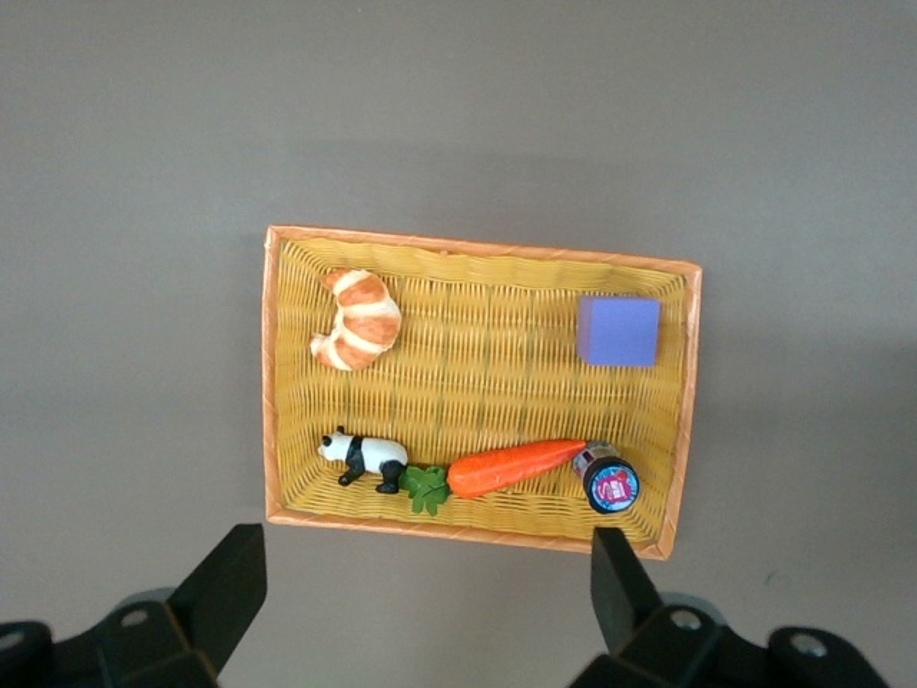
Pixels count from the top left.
Distance from the claw tips to the small panda is estimated at 40.4cm.
To center the basket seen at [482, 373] on the tool axis, the gripper moves 2.9cm right and 0.2cm up.
To be in line with the carrot, the fingertips should slide 2.3cm right.
Along the camera's viewing axis, the basket is 57.4cm out.
Counting only the direction the gripper points, the carrot is ahead of the jaw tips by 38.3cm.
